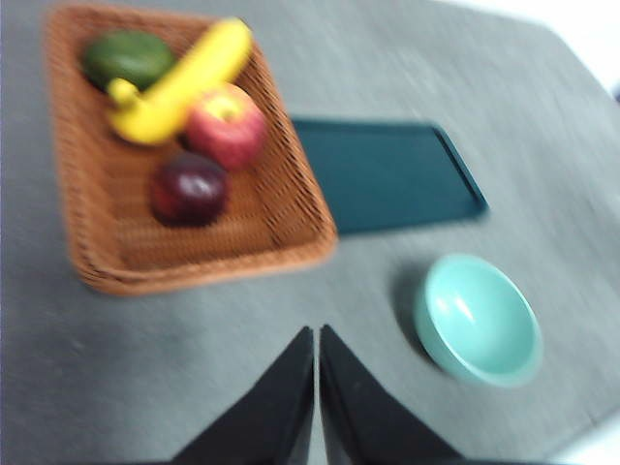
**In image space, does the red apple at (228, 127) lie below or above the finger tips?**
Above

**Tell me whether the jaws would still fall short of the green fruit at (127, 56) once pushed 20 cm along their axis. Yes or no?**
Yes

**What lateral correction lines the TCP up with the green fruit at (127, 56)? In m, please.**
Left: 0.168 m

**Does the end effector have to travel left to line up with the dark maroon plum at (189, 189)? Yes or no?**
Yes

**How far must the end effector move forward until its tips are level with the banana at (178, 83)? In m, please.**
0.315 m

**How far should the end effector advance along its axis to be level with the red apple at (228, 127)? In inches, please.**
10.8 in

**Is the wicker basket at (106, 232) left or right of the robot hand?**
Left

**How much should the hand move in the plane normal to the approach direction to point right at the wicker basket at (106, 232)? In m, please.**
Left: 0.159 m, down: 0.045 m

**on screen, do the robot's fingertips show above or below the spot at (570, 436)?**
Above

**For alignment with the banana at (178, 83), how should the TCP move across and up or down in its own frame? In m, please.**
Left: 0.126 m, up: 0.058 m

